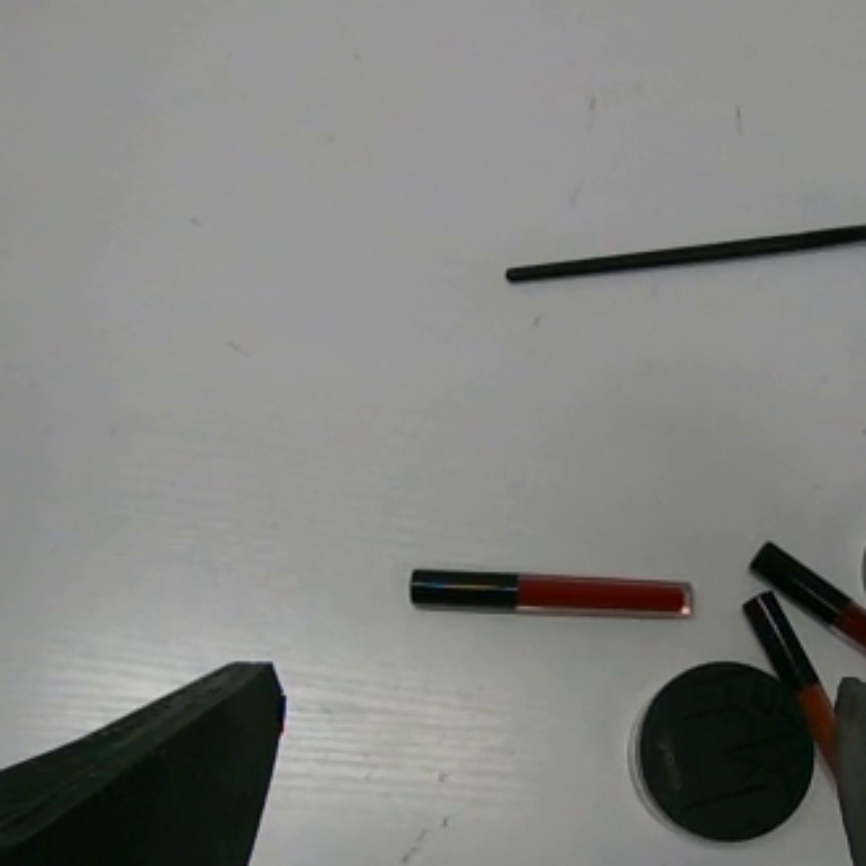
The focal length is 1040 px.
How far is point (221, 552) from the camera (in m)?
0.378
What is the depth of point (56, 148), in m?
0.408
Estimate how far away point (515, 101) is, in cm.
43.8
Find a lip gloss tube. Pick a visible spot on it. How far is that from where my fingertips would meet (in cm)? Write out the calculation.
Where the fingertips would meet: pixel (548, 697), depth ~ 14.9 cm
Lip gloss tube: pixel (442, 591), depth ~ 37.6 cm
Forward = object depth - fingertip depth = 37.6 - 14.9 = 22.7 cm
Right of the fingertips ~ -4.8 cm
Down from the fingertips ~ -1.3 cm
Straight-line distance = sqrt(forward**2 + right**2 + down**2) = sqrt(22.7**2 + (-4.8)**2 + (-1.3)**2) = 23.2 cm
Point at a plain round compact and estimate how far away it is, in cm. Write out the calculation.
Position in the image: (722, 754)
Edge pixels: (633, 751), (812, 751)
Size in the image = 812 - 633 = 179 px
Physical size ~ 6.3 cm
Depth = focal length * physical size / size in the image = 1040 * 6.3 / 179 = 36.6 cm
